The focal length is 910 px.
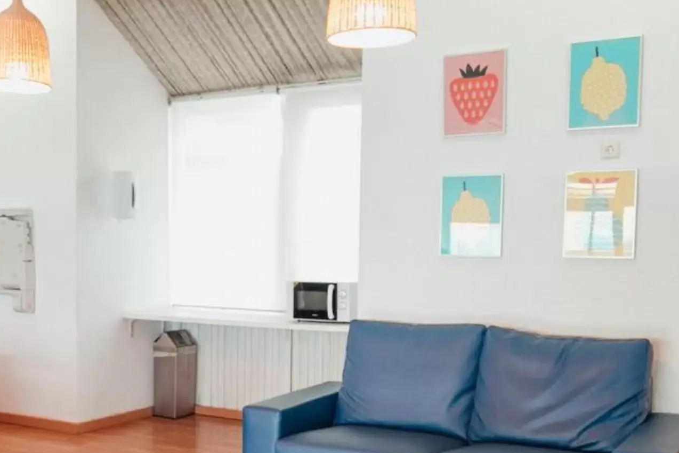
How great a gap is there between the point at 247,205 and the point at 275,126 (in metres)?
0.59

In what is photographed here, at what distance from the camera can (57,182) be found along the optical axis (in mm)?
6030

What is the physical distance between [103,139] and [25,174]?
601mm

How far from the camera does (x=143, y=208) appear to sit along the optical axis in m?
6.62

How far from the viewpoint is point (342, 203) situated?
6.24 m

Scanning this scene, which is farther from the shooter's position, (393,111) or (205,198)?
(205,198)

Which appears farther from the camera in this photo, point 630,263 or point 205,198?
point 205,198

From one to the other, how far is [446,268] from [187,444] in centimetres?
211

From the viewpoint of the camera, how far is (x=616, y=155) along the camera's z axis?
4528 mm

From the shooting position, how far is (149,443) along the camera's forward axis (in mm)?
5696

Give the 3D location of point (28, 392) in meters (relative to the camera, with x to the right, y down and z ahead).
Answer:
(-2.20, 1.17, 6.12)

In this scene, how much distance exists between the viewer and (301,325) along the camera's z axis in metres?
5.80

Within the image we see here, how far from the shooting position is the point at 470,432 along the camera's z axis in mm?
4312

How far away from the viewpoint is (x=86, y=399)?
5.99 meters

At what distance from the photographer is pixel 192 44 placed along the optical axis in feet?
20.8

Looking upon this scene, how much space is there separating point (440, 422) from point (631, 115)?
5.46ft

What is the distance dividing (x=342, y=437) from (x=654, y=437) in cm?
130

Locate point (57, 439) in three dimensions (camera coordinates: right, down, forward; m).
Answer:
(-1.87, 1.41, 5.74)

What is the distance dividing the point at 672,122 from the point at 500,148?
0.77 meters

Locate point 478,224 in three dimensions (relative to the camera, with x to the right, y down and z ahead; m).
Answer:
(0.68, 0.00, 4.78)

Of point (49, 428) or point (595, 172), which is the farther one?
point (49, 428)
